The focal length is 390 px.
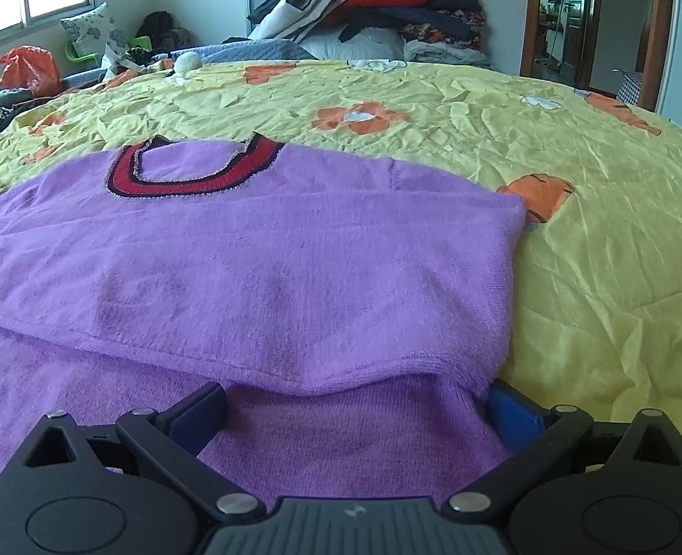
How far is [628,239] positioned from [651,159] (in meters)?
0.21

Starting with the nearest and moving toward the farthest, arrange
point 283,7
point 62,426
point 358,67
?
point 62,426
point 358,67
point 283,7

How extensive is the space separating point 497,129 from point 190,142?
29.3 centimetres

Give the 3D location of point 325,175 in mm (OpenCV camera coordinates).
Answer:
(-11, -70, 268)

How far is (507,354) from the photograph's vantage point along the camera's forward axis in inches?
5.96

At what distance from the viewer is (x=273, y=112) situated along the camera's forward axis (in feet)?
1.32

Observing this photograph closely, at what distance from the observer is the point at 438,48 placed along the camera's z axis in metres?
1.67

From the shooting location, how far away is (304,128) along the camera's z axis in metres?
0.37

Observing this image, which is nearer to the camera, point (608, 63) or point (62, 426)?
point (62, 426)

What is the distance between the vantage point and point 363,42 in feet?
5.60

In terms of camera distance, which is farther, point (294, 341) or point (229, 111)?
point (229, 111)

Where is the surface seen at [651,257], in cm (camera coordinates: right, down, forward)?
(19.8, -1.5, 19.7)

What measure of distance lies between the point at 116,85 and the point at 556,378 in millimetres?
961

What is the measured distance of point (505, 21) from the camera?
1.79 m

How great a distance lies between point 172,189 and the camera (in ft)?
0.92

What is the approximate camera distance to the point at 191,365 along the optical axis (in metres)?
0.15

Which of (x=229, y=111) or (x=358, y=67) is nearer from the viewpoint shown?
(x=229, y=111)

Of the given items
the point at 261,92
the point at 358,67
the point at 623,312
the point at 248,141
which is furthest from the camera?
the point at 358,67

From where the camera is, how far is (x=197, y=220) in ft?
0.77

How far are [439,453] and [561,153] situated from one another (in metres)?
0.32

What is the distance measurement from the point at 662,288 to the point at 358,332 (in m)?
0.18

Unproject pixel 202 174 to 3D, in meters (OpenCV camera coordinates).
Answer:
(-0.109, -0.081, 0.291)

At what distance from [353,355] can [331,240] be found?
7.5cm
